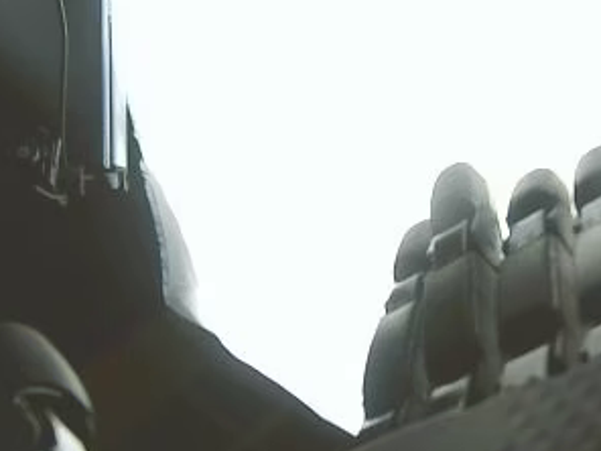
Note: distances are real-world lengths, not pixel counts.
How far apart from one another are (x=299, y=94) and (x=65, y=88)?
0.22m

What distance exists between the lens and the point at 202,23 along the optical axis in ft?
1.49

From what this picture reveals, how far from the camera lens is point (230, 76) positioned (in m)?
0.46

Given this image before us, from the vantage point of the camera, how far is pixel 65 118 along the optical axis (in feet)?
1.76

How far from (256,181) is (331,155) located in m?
0.10

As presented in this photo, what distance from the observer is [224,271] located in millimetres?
645

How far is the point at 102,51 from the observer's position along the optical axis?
0.54 m

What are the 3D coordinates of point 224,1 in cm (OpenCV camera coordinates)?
(-4.7, -14.2, 42.5)

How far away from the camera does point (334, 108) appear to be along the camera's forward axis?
40.1 centimetres

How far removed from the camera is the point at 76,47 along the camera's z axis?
1.742ft

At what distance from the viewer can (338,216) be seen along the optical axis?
45.7 centimetres

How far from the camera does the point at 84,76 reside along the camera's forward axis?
537 mm

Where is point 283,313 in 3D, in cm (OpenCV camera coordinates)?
(-1.5, 8.3, 60.4)

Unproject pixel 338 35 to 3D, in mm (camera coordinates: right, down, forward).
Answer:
(22, -106, 366)

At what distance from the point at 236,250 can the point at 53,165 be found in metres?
0.17
